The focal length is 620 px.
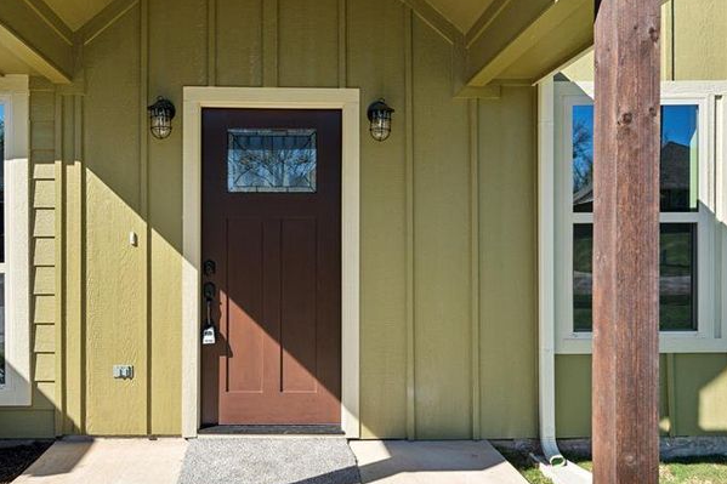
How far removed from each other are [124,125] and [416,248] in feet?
6.60

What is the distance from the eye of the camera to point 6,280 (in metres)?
3.64

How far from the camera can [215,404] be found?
386 centimetres

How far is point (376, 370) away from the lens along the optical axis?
394 cm

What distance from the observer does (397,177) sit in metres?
3.99

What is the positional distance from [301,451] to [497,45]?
2.54 meters

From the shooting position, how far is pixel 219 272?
3.86 metres

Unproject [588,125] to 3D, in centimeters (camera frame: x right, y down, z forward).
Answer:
(141, -74, 416)

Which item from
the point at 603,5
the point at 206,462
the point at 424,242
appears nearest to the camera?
the point at 603,5

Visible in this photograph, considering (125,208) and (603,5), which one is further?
(125,208)

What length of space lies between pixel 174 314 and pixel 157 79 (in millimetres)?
1490

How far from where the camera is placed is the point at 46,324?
3663 millimetres

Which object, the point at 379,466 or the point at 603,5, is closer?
the point at 603,5

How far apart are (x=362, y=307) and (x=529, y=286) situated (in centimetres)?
109

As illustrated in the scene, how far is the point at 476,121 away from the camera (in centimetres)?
406

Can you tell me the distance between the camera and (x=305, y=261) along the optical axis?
3948 mm

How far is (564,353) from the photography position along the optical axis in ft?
13.3

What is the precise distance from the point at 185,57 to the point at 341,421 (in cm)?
252

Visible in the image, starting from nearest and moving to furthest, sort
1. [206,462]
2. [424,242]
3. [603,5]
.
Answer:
1. [603,5]
2. [206,462]
3. [424,242]

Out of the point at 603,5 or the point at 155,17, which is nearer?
the point at 603,5

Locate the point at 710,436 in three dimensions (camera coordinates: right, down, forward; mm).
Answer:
(2198, 1248, 4212)

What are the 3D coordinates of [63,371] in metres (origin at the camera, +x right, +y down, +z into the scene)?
(-1.89, 0.82, 3.67)

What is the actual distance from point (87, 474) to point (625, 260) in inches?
112
